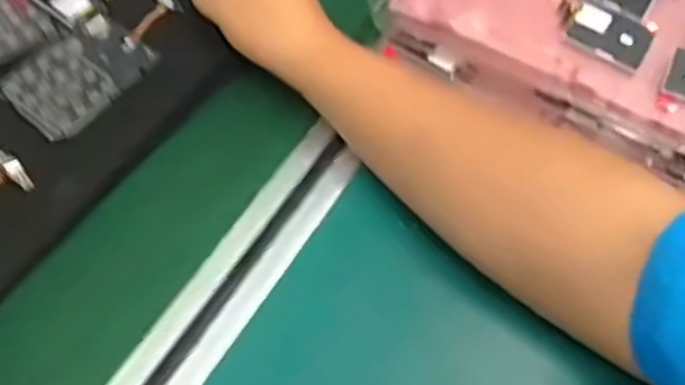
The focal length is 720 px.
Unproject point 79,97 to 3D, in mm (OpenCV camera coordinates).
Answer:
(-153, -56, 422)

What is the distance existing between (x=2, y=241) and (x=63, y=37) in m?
0.13

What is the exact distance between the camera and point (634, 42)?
0.41 m

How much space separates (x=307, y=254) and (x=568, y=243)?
234mm

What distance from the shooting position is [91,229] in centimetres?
40.8

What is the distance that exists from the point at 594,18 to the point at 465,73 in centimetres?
8.5

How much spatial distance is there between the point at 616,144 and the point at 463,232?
0.11 meters

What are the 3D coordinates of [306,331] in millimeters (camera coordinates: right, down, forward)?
(-27, 104, 554)

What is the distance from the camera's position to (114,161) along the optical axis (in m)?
0.42

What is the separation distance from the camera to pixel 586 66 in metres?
0.41

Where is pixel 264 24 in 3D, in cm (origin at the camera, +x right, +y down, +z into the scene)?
(-4.4, -9.7, 40.9)

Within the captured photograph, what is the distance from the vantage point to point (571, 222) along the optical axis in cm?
35.5

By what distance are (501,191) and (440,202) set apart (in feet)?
0.12

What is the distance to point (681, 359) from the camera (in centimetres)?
31.6

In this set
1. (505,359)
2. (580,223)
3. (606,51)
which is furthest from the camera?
(505,359)

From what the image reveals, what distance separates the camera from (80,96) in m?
0.42

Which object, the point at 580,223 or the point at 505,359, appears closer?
the point at 580,223

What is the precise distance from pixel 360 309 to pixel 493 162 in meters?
0.23

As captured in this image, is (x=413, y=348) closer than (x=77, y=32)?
No

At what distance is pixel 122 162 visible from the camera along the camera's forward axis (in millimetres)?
416

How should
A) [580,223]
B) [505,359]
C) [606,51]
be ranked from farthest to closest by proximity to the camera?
[505,359] → [606,51] → [580,223]

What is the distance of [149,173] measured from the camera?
420 millimetres
